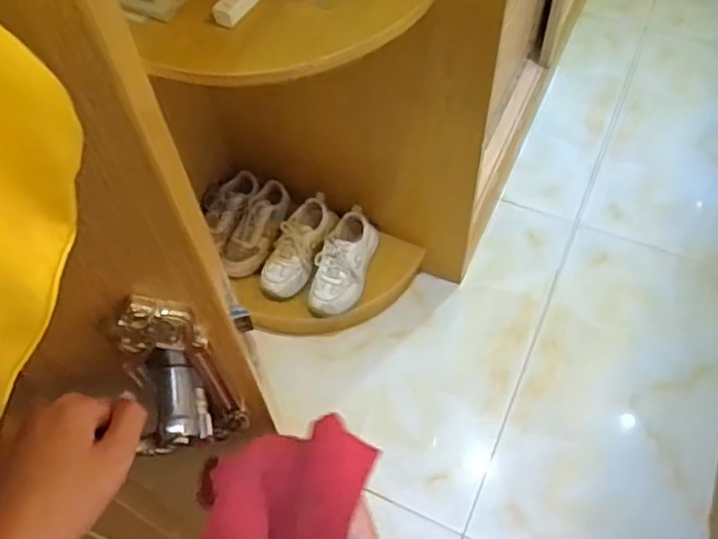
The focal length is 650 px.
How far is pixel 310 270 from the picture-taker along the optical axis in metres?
1.359

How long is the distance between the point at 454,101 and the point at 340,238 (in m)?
0.432

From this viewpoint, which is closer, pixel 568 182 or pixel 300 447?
pixel 300 447

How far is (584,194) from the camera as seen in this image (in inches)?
61.05

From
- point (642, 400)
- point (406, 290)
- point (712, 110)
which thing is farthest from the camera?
point (712, 110)

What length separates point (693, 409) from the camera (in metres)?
1.280

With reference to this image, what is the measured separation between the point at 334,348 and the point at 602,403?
1.815 feet

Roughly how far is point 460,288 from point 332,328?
0.994 ft

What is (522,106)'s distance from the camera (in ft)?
5.277

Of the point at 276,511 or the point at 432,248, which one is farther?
the point at 432,248

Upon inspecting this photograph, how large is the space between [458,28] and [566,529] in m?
0.918

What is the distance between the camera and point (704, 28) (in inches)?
69.49

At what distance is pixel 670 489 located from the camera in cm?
123.9

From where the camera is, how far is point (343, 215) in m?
1.374

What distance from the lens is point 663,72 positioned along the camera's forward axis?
5.641 ft

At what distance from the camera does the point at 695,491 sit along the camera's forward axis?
4.026 feet

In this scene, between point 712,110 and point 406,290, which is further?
point 712,110

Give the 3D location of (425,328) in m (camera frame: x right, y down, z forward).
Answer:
(0.144, 0.127, 1.418)

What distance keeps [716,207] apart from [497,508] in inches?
33.62

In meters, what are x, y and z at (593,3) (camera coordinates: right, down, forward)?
(0.654, -0.742, 1.832)

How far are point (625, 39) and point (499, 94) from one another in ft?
1.579

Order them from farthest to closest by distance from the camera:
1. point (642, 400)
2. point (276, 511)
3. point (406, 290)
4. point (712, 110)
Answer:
point (712, 110), point (406, 290), point (642, 400), point (276, 511)

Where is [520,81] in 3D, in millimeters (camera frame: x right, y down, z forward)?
(394, -459, 1601)
